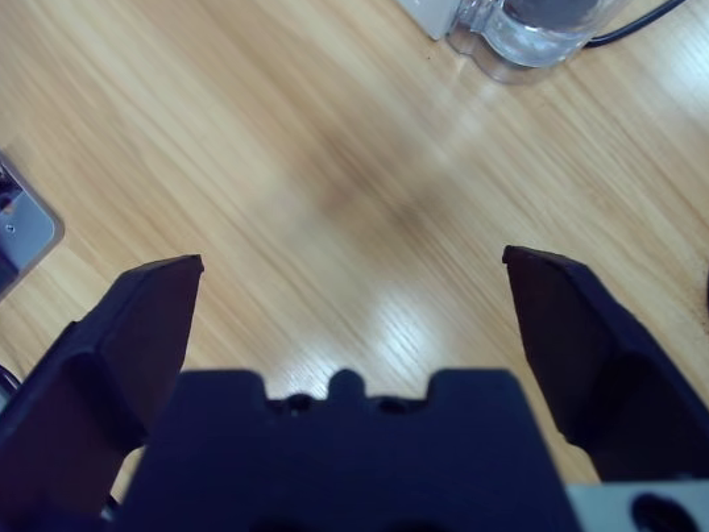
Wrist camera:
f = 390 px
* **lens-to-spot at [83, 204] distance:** 268 mm.
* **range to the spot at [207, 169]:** 267 mm.
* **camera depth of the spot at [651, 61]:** 264 mm.
